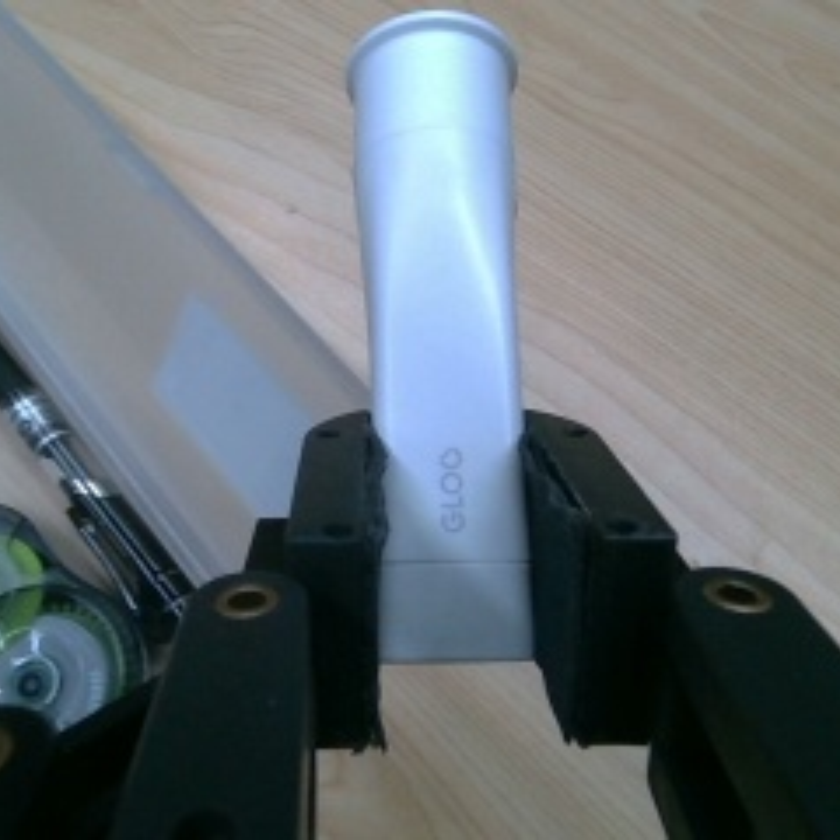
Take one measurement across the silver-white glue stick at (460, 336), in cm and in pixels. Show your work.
Real size ≈ 2.0 cm
Edge pixels: (372, 340), (515, 334)
Size in pixels = √((515 − 372)² + (340 − 334)²) = 143 px
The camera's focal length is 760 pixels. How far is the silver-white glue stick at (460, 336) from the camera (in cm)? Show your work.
Distance from the camera = focal length × real size / size in pixels = 760 × 2.0 / 143 = 10.6 cm
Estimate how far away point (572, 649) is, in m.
0.08
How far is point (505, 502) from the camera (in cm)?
9.7
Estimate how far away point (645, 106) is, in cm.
27.5
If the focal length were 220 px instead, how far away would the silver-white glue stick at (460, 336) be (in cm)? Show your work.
Distance from the camera = focal length × real size / size in pixels = 220 × 2.0 / 143 = 3.1 cm
